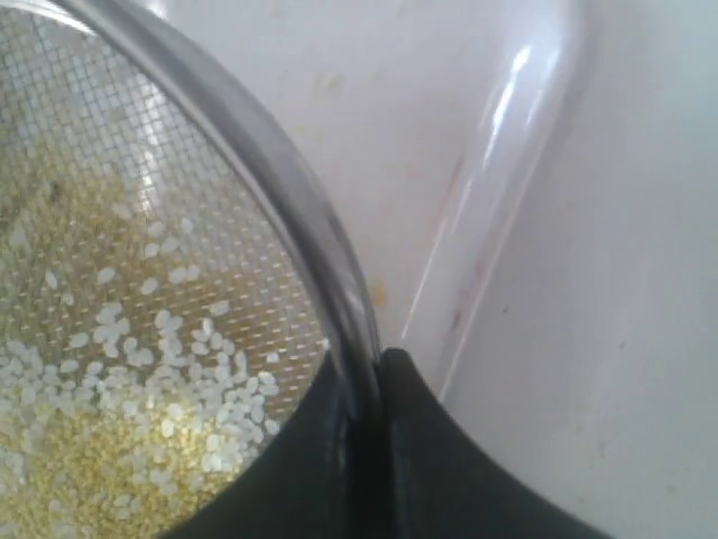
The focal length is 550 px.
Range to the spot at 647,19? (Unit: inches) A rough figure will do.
6 in.
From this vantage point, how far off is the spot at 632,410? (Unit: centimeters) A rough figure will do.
17 cm.
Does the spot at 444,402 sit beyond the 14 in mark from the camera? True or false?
False.
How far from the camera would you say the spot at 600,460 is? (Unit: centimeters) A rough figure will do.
18 cm.
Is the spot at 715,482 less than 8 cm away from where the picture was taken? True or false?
False.
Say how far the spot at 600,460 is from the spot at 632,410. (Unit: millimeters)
20 mm.
